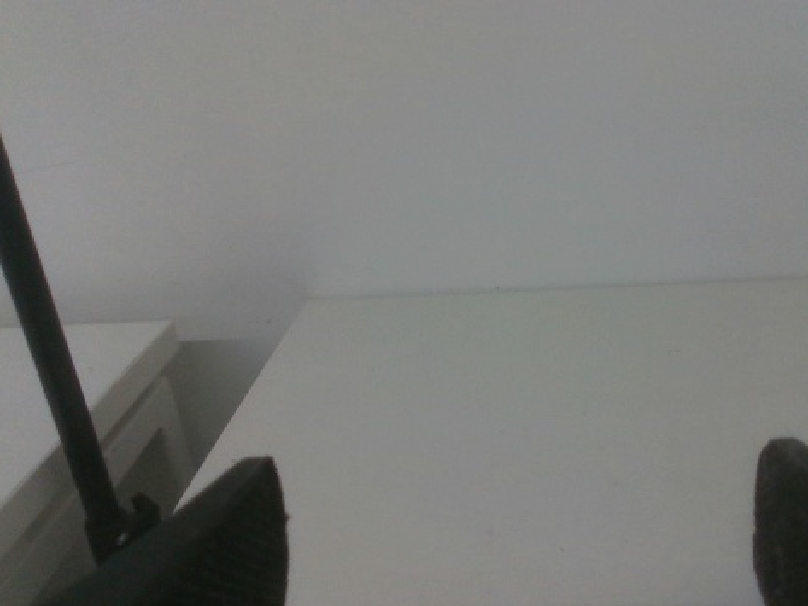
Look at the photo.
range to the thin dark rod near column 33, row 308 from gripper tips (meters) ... 0.406
